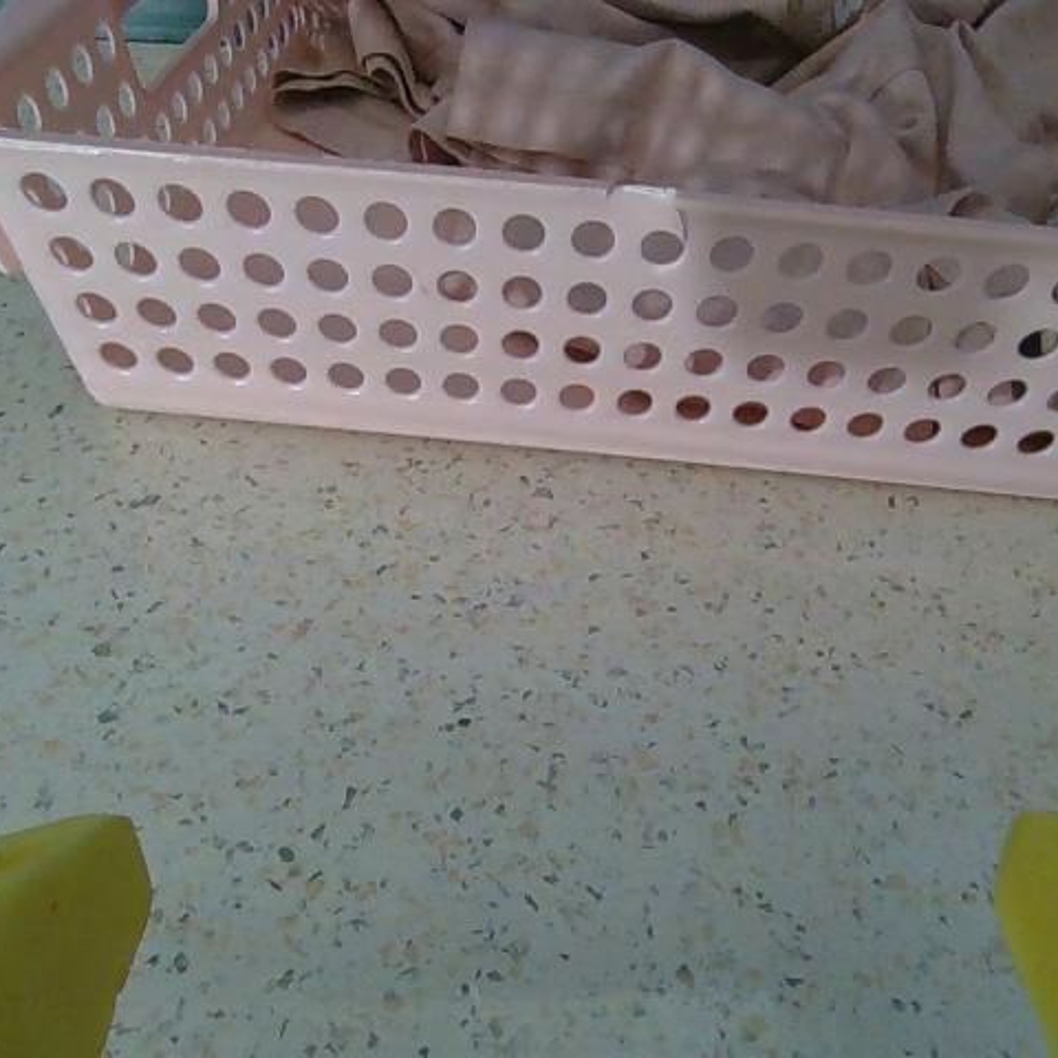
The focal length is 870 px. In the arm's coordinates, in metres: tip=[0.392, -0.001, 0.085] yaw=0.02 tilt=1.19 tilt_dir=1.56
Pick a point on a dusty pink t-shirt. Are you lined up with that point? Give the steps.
Dusty pink t-shirt: at (730, 102)
Going straight down, the gripper lands at: (536, 1022)
Gap right in the image ≈ 0.055 m
Gap up in the image ≈ 0.246 m
Image right, in the arm's axes = (cos(yaw), sin(yaw)) = (cos(0.02), sin(0.02)) = (1.000, 0.020)
Image up, in the arm's axes = (-sin(yaw), cos(yaw)) = (-0.020, 1.000)
Move = gap right * image right + gap up * image up = 0.055 * (1.000, 0.020) + 0.246 * (-0.020, 1.000) = (0.050, 0.247) m
New position = tip + move = (0.392, -0.001) + (0.050, 0.247) = (0.442, 0.246) m
Distance to move = sqrt(0.050^2 + 0.247^2) = 0.252 m
Lined up (within 0.02 m)? 0.252 >= 0.02, so no
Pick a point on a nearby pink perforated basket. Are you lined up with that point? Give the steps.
Nearby pink perforated basket: at (576, 331)
Going straight down, the gripper lands at: (536, 1022)
Gap right in the image ≈ 0.005 m
Gap up in the image ≈ 0.129 m
Image right, in the arm's axes = (cos(yaw), sin(yaw)) = (cos(0.02), sin(0.02)) = (1.000, 0.020)
Image up, in the arm's axes = (-sin(yaw), cos(yaw)) = (-0.020, 1.000)
Move = gap right * image right + gap up * image up = 0.005 * (1.000, 0.020) + 0.129 * (-0.020, 1.000) = (0.002, 0.129) m
New position = tip + move = (0.392, -0.001) + (0.002, 0.129) = (0.394, 0.128) m
Distance to move = sqrt(0.002^2 + 0.129^2) = 0.129 m
Lined up (within 0.02 m)? 0.129 >= 0.02, so no
